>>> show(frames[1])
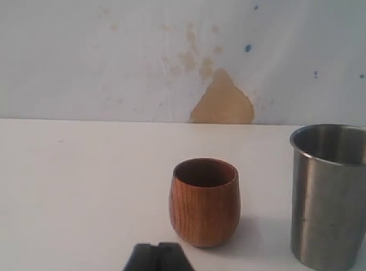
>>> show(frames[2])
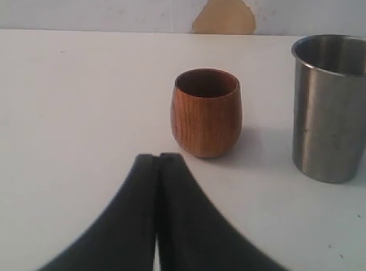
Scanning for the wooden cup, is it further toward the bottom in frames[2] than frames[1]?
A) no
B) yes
A
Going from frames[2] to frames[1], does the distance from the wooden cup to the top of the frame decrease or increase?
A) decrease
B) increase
B
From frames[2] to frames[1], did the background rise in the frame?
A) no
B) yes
A
